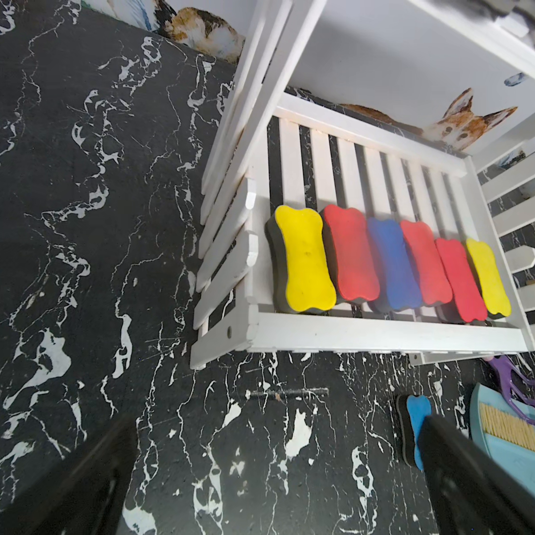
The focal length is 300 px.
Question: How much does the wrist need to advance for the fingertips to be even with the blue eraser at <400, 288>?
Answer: 12.9 centimetres.

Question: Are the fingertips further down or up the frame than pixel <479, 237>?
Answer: Down.

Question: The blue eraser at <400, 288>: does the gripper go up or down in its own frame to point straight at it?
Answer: Down.

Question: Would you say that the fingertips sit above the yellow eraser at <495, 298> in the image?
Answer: No.

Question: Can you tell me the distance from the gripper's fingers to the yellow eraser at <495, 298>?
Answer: 26.5 centimetres.

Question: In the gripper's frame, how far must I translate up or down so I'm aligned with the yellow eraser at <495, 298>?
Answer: Down by 6.3 centimetres.

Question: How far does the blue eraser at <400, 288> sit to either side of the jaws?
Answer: Right by 9.0 centimetres.

